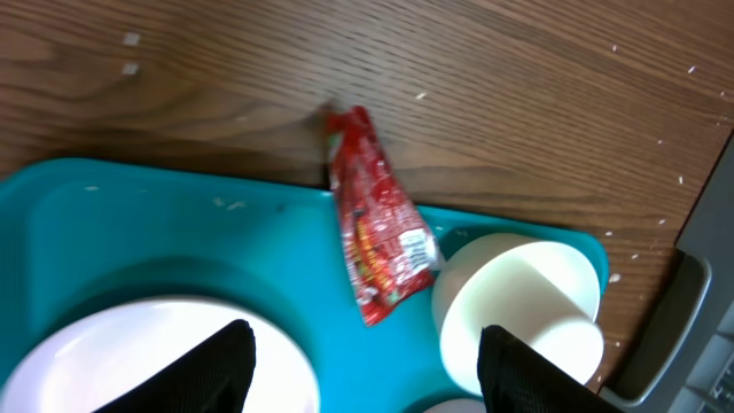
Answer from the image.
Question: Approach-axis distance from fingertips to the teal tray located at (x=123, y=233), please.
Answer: Approx. 11.7 cm

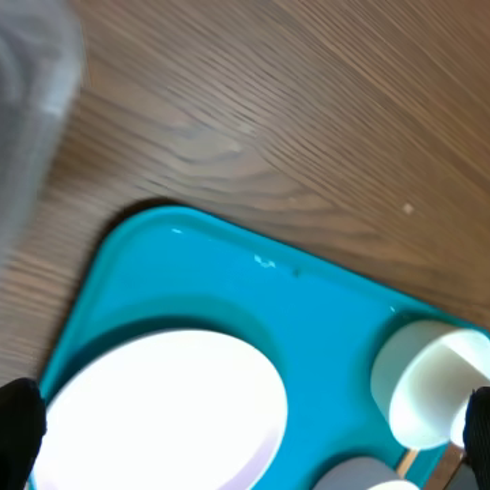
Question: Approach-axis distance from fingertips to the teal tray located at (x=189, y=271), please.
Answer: Approx. 20.2 cm

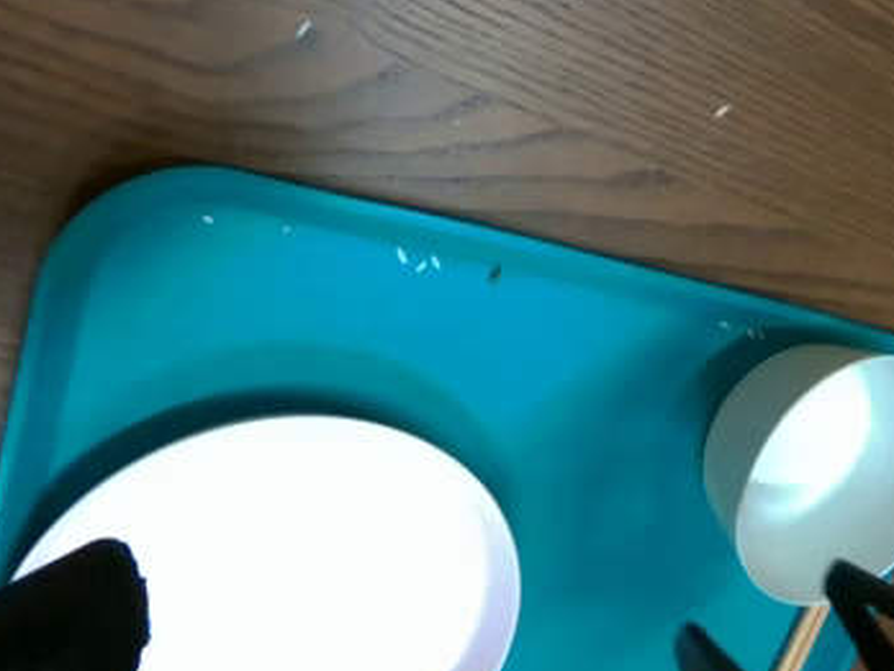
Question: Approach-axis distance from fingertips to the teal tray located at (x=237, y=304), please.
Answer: Approx. 17.6 cm

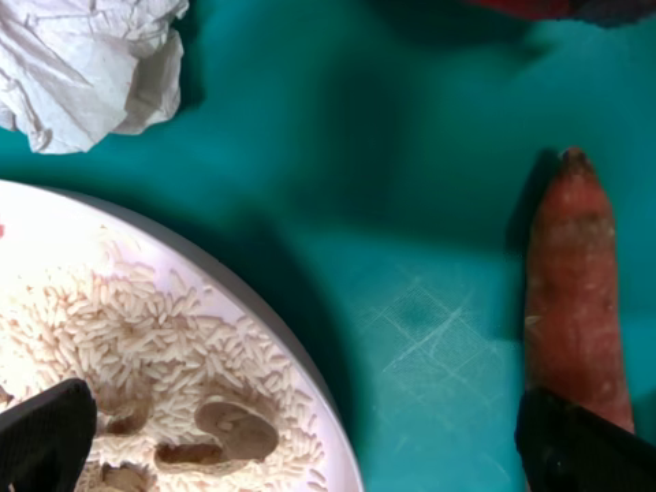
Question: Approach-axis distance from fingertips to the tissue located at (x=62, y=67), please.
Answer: Approx. 0.9 cm

